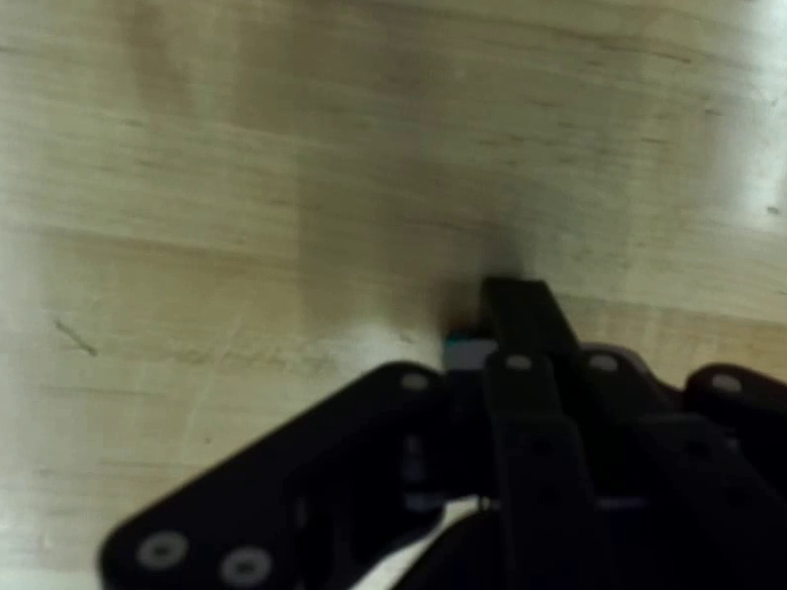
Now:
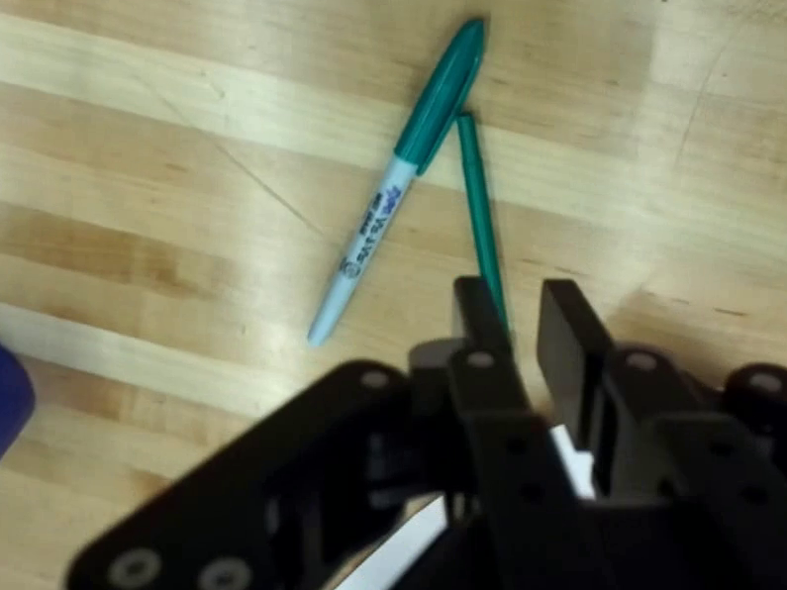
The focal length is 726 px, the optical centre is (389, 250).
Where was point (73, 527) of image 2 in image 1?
out of view
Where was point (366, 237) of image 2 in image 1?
out of view
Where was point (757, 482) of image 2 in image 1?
on the gripper
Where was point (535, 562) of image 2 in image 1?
on the gripper
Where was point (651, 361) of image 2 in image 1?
on the gripper
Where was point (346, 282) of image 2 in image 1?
out of view
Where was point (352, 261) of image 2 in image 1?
out of view
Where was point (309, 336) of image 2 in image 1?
out of view
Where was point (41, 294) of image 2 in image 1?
out of view
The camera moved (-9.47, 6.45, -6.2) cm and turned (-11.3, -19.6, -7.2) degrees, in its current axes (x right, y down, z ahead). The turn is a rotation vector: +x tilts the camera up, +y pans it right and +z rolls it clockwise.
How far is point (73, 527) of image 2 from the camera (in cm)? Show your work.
In image 1: out of view, so can't triangulate
Depth by eye ~ 39.2 cm
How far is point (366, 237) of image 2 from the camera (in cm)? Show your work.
In image 1: out of view, so can't triangulate
Depth by eye ~ 27.3 cm
